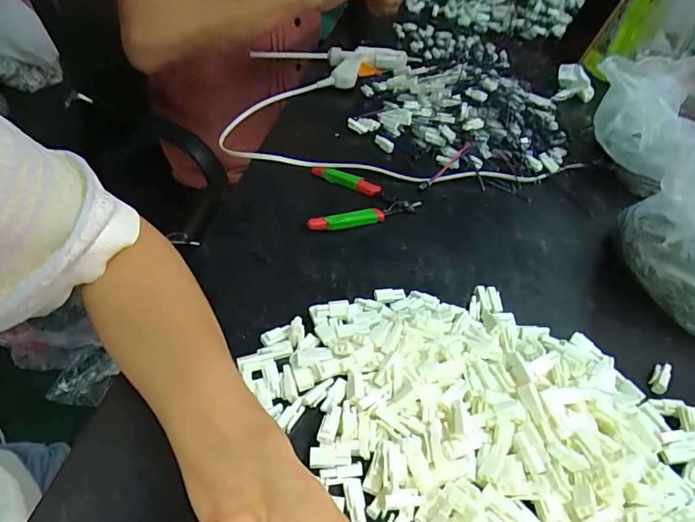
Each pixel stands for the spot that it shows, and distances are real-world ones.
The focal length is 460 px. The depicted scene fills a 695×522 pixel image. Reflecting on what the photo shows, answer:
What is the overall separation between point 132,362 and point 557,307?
1.110ft

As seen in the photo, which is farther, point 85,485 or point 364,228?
point 364,228

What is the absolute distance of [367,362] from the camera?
0.321m

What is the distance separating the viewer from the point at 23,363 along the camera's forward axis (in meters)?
1.120

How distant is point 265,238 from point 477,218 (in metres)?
0.221

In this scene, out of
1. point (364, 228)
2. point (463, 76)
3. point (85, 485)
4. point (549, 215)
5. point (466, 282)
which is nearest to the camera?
point (85, 485)

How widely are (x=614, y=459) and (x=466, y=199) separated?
298 mm

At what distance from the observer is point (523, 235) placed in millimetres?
469

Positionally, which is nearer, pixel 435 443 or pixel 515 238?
pixel 435 443

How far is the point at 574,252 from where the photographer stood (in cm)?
45.7

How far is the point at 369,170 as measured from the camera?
0.506 m

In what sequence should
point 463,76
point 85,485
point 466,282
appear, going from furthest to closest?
point 463,76
point 466,282
point 85,485

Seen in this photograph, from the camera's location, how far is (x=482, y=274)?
416 mm

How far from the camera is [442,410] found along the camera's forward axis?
11.90 inches

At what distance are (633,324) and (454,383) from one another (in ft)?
0.646

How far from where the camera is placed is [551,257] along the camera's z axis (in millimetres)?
448

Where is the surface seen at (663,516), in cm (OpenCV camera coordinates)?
(18.5, 14.9, 27.0)

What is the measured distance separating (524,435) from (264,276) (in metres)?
0.228

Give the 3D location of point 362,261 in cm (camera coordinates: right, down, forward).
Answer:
(1.4, 0.1, 41.9)

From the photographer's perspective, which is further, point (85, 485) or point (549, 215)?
point (549, 215)

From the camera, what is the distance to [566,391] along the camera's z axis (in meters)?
0.309

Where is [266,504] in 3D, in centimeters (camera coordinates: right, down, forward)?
(-3.6, 10.8, 20.4)

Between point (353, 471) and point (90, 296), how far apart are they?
8.19 inches
